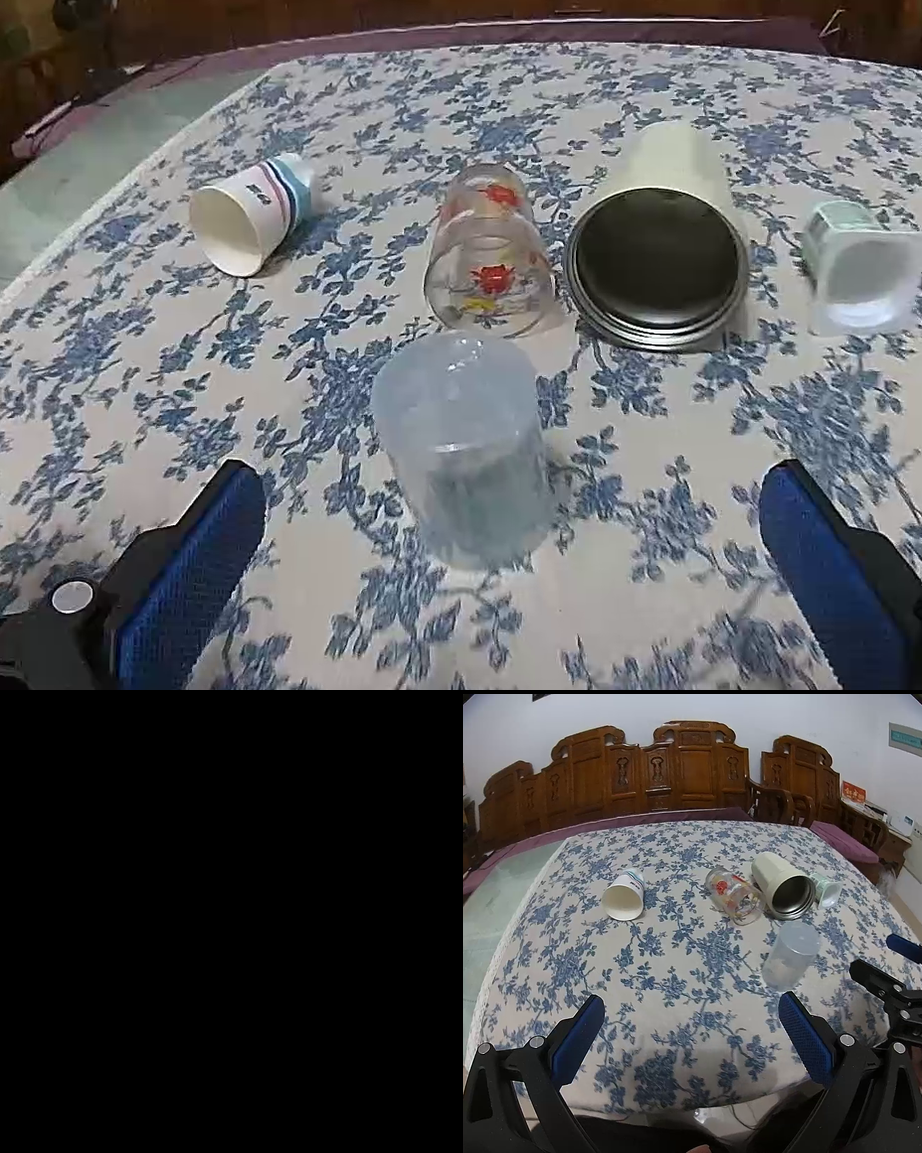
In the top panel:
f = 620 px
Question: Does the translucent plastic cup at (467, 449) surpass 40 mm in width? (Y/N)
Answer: Y

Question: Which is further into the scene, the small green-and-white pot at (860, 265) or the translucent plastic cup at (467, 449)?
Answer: the small green-and-white pot

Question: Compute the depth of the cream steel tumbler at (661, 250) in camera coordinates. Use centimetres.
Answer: about 31.3 cm

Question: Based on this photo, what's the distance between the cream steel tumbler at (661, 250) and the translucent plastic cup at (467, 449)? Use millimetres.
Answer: about 175 mm

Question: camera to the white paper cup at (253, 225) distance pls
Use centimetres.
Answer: about 37.6 cm

